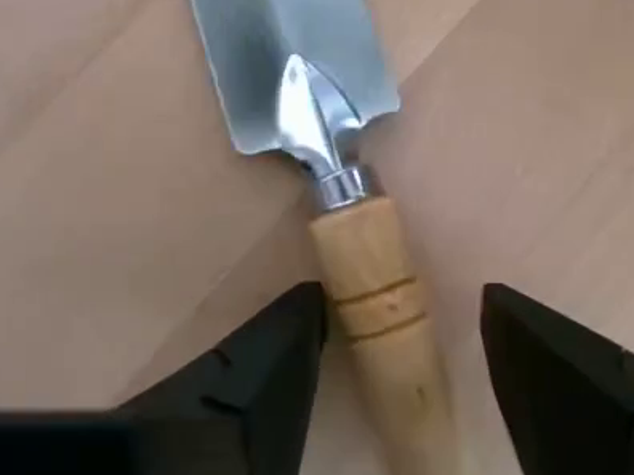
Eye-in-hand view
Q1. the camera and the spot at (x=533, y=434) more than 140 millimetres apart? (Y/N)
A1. N

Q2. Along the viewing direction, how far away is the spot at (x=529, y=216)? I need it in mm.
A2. 109

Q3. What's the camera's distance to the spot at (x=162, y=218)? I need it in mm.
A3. 101

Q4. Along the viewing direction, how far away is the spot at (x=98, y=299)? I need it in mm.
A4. 101

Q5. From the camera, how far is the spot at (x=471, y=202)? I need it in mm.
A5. 107

